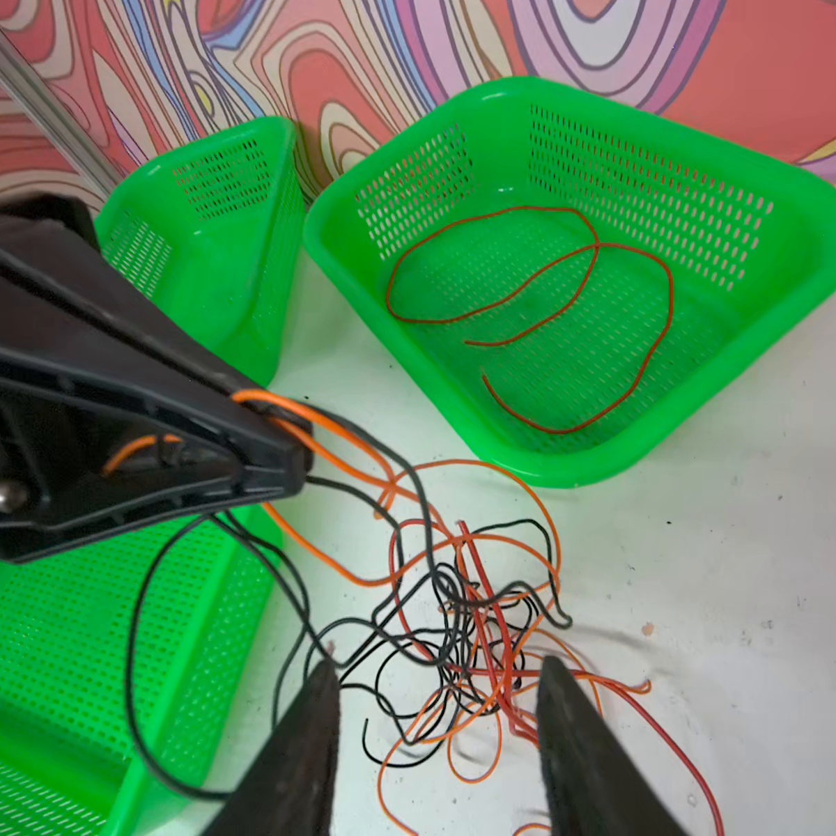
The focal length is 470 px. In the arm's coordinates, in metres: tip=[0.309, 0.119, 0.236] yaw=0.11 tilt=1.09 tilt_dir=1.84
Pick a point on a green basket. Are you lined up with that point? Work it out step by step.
Green basket: pixel (751, 230)
Spot straight below the gripper: (533, 733)
Offset right in the image ≈ 0.192 m
Offset up in the image ≈ 0.270 m
Image right, in the arm's axes = (cos(yaw), sin(yaw)) = (cos(0.11), sin(0.11)) = (0.994, 0.110)
Image up, in the arm's axes = (-sin(yaw), cos(yaw)) = (-0.110, 0.994)
Move = offset right × image right + offset up × image up = 0.192 × (0.994, 0.110) + 0.270 × (-0.110, 0.994) = (0.161, 0.289) m
Goal = tip + move = (0.309, 0.119) + (0.161, 0.289) = (0.470, 0.408) m
Length of the move = √(0.161² + 0.289²) = 0.331 m
Lined up (within 0.02 m)? 0.331 ≥ 0.02, so no
